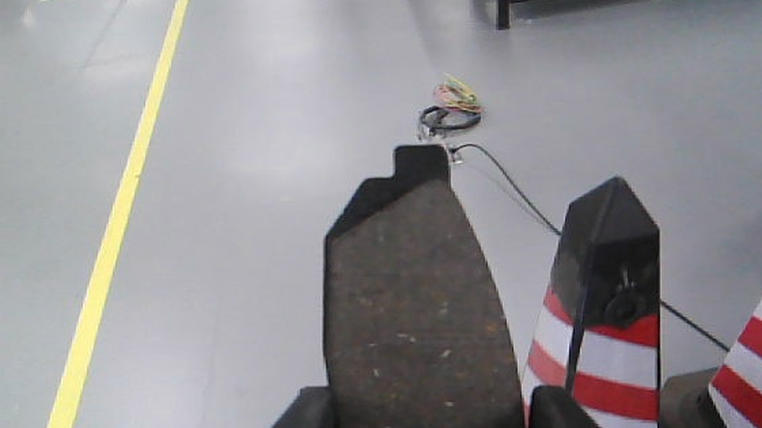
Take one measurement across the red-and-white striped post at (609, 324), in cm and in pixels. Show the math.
Real size ≈ 17.4 cm
Opposite edges: (537, 324), (658, 324)
Apparent size = 658 - 537 = 121 px
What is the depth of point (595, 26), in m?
2.655
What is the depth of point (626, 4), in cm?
278.4
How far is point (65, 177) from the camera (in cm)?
215.0
